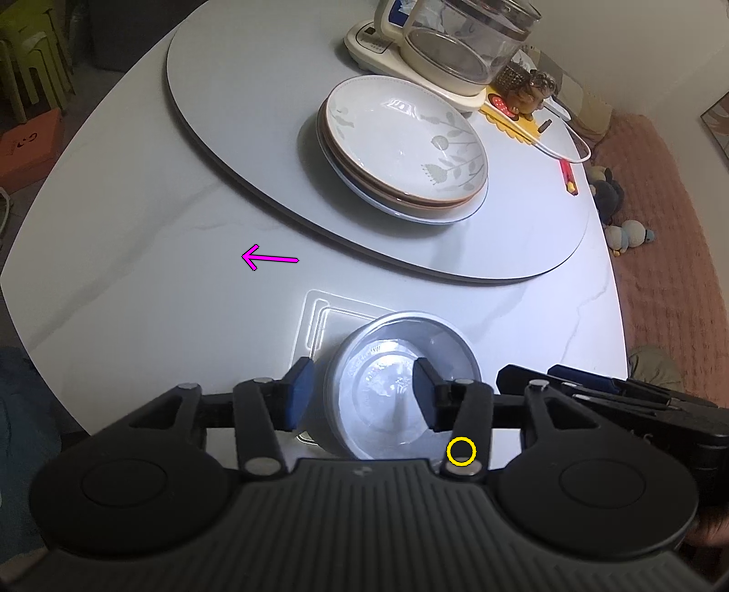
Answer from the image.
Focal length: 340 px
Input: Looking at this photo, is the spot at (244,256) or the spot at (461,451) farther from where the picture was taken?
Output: spot at (244,256)
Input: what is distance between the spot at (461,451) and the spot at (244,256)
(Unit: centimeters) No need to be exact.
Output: 27
